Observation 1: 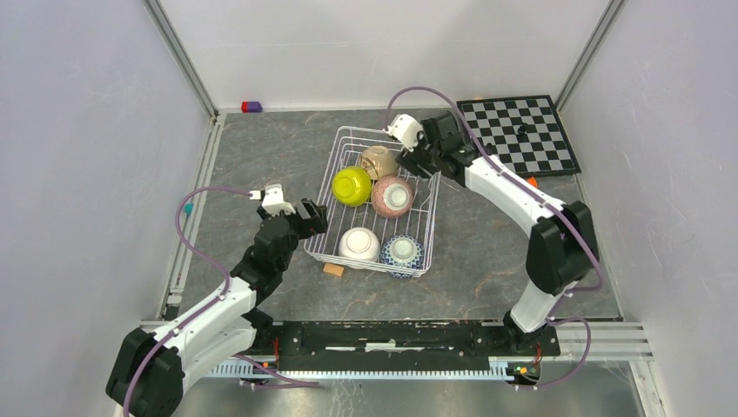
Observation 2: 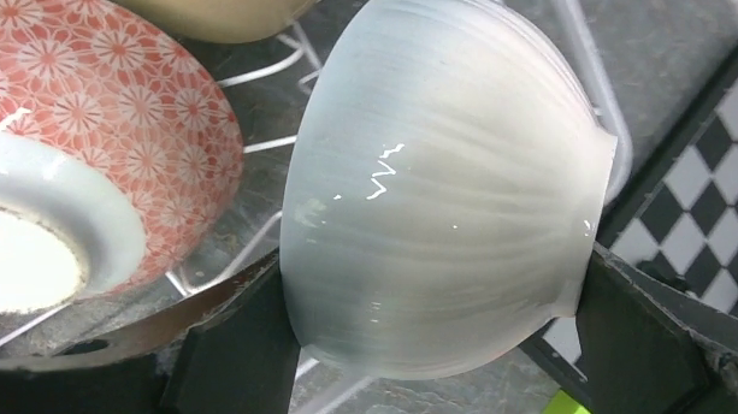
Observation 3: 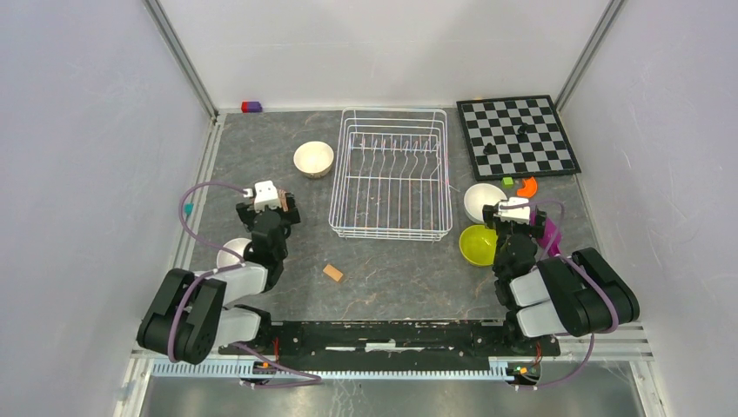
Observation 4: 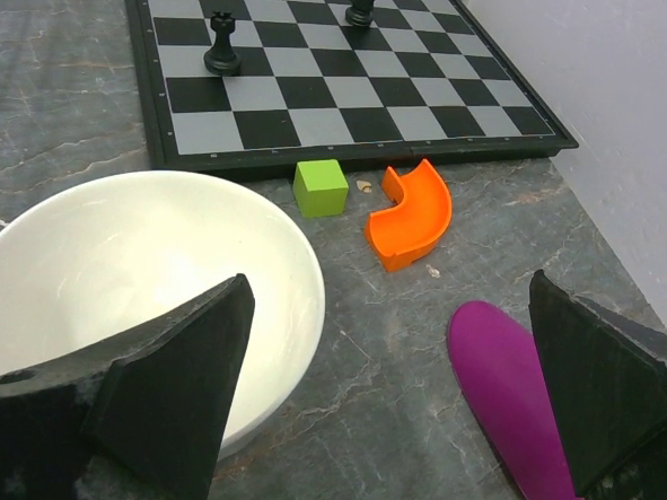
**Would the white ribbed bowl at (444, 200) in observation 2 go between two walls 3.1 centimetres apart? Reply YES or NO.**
NO

